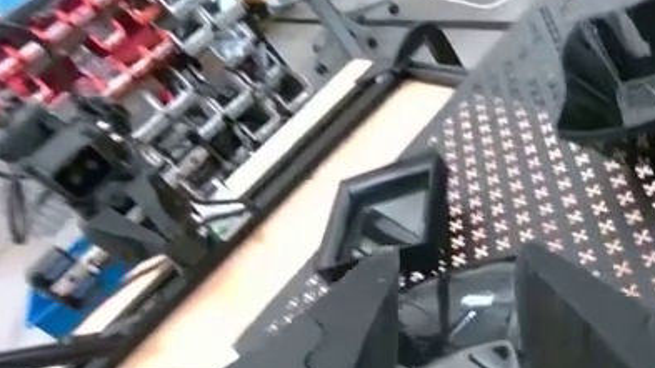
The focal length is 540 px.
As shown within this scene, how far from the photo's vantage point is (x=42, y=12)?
196.6 cm

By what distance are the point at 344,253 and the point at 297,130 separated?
1.807ft

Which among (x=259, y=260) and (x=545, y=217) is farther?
(x=259, y=260)

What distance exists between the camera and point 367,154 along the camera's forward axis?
67.6 centimetres

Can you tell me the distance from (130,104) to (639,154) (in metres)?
2.156

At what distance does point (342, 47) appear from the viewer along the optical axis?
268.1cm

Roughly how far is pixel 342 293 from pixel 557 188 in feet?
0.620

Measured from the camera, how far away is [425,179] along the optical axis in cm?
27.0

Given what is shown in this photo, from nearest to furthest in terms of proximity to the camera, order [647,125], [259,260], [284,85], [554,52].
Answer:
[647,125]
[554,52]
[259,260]
[284,85]

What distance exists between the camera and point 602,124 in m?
0.220

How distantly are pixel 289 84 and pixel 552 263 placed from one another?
2.314 metres

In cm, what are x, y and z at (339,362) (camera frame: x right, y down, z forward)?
(0.1, 2.0, 6.2)

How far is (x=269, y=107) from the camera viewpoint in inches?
90.64

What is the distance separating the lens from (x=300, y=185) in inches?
28.40

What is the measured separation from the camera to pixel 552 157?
0.834 feet

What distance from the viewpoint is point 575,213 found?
0.729 ft

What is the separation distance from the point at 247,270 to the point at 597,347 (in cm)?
60.9

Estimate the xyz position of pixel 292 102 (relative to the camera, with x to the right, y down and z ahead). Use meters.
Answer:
(-0.142, -0.351, 2.352)

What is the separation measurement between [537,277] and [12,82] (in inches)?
90.86

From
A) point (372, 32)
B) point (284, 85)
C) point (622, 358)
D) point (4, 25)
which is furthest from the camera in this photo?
point (372, 32)

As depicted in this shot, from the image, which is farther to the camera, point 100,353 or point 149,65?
point 149,65

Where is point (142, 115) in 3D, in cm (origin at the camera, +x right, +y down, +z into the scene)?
(-70.1, -26.5, 218.7)

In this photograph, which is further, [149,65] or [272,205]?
[149,65]
